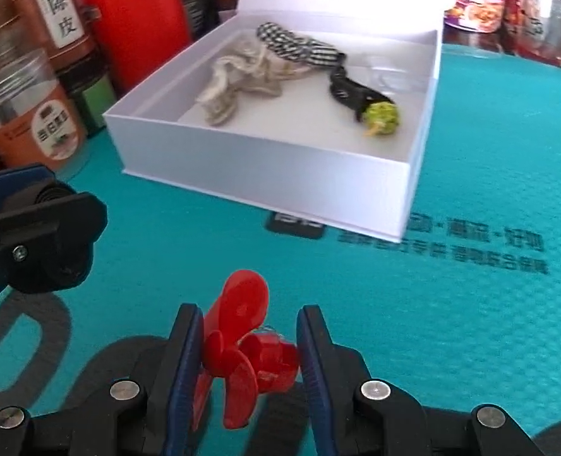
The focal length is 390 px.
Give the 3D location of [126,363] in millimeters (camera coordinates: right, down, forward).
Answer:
(-81, 74, 189)

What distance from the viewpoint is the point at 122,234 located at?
25.4 centimetres

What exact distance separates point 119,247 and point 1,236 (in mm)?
154

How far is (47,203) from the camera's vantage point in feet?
0.367

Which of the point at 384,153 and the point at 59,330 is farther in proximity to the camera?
the point at 384,153

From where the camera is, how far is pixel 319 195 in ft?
0.742

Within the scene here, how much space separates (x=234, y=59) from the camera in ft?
1.103

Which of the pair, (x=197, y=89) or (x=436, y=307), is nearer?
(x=436, y=307)

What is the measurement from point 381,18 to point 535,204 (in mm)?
222

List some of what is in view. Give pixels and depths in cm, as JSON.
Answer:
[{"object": "white box", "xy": [278, 168], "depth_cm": 22.5}, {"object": "small red propeller", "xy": [240, 351], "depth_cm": 9.9}]

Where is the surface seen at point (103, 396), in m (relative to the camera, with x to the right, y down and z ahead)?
(-0.036, 0.035, 0.069)

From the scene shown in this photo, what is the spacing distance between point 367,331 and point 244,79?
0.246m

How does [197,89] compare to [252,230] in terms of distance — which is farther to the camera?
[197,89]

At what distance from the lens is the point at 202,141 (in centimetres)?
23.5

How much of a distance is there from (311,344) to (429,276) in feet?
0.449

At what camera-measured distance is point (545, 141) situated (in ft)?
0.887

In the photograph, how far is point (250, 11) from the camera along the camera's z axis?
37.8 centimetres

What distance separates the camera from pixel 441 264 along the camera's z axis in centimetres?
21.2
